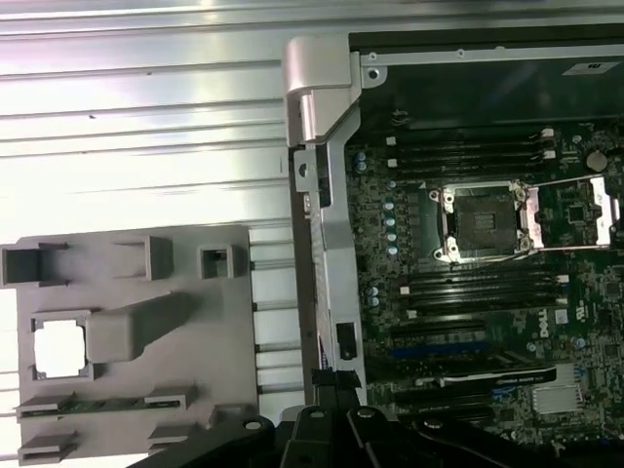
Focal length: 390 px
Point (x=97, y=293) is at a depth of 35.9 centimeters.
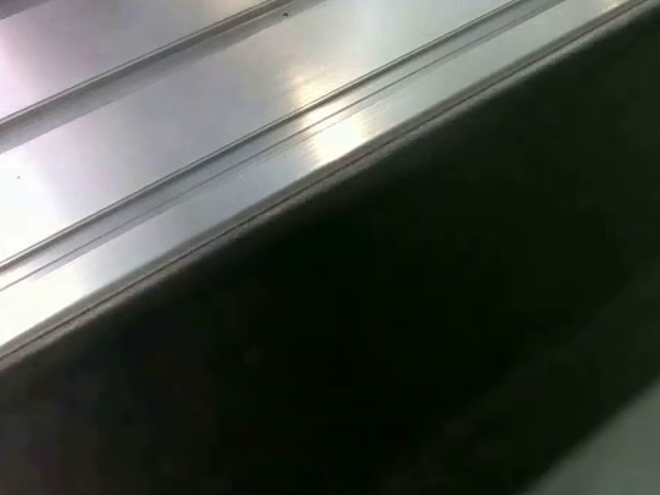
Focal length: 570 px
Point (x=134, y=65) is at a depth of 18.9 centimeters.
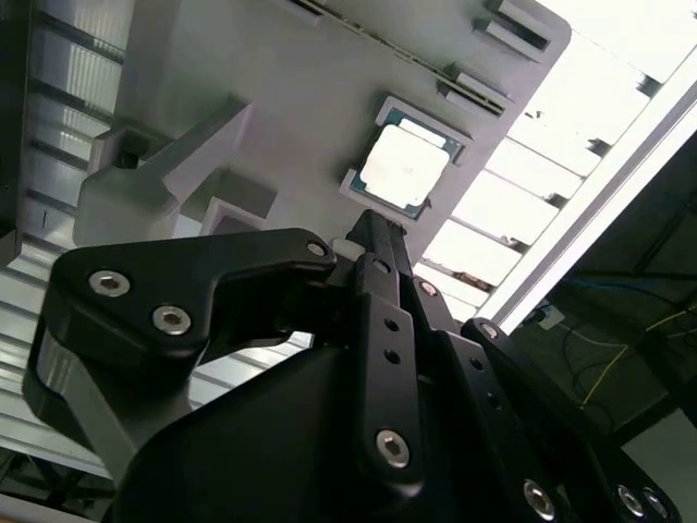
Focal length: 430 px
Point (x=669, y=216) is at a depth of 112.9 centimeters.
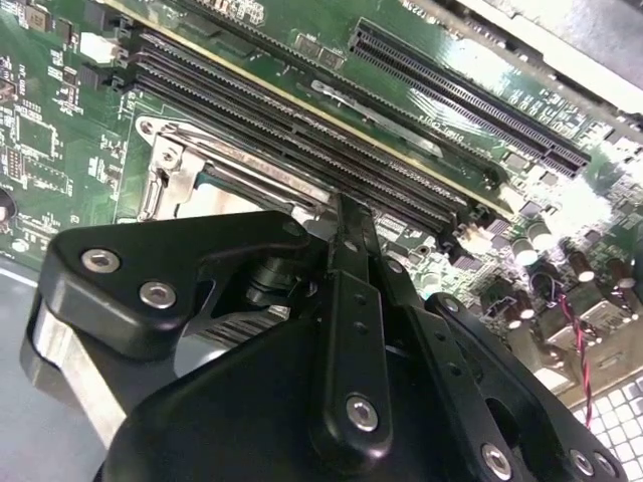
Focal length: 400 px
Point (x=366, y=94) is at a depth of 14.1 centimeters.
